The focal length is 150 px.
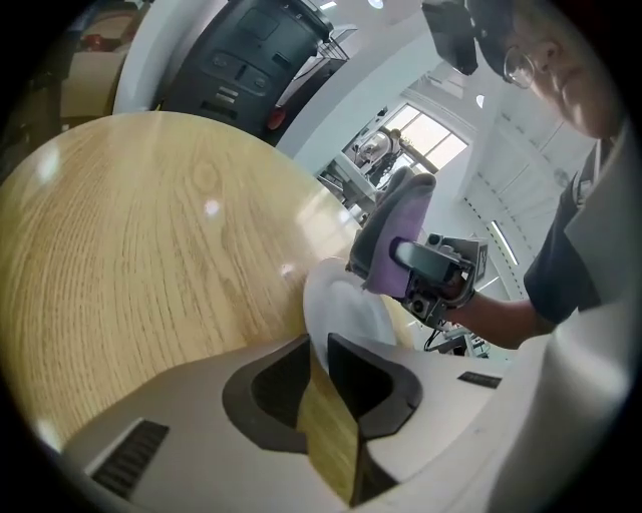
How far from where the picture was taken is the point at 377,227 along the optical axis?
0.139 meters

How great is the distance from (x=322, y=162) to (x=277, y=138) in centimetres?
41.8

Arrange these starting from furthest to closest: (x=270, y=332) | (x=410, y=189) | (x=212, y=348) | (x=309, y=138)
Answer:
(x=309, y=138) → (x=410, y=189) → (x=270, y=332) → (x=212, y=348)

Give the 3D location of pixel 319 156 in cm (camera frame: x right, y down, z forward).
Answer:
(-1.2, -51.4, 69.6)

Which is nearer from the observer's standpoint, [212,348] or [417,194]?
[212,348]

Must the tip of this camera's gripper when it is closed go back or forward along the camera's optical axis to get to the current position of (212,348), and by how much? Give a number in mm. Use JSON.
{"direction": "back", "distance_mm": 46}

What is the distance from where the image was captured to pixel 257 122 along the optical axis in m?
0.651

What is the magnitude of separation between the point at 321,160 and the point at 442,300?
80.9 cm

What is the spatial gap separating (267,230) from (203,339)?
0.109 m

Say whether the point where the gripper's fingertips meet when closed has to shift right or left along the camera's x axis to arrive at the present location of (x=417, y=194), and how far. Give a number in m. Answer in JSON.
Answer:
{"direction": "right", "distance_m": 0.083}

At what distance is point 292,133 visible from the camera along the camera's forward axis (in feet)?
2.108

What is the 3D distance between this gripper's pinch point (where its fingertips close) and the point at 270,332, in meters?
0.046

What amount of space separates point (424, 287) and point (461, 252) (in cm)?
7.1

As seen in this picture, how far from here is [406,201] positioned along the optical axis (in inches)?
5.08

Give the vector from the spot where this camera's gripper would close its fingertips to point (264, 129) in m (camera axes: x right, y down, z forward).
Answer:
(-0.358, -0.829, 0.621)

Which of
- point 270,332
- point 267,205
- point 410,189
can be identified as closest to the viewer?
point 270,332

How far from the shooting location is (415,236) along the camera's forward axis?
0.148 m

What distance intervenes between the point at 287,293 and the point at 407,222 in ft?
0.439

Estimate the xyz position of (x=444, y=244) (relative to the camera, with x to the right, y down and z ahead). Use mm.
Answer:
(183, -17, 189)

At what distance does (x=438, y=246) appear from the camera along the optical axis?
0.196 metres

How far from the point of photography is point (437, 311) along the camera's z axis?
0.170 metres

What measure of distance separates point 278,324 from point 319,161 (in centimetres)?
83.4

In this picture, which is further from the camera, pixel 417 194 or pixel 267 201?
pixel 267 201

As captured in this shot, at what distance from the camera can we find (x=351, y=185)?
68.1 cm

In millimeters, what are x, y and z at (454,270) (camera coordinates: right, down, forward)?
(156, 16, 144)

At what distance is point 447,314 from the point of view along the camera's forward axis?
168mm

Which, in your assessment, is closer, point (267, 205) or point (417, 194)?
point (417, 194)
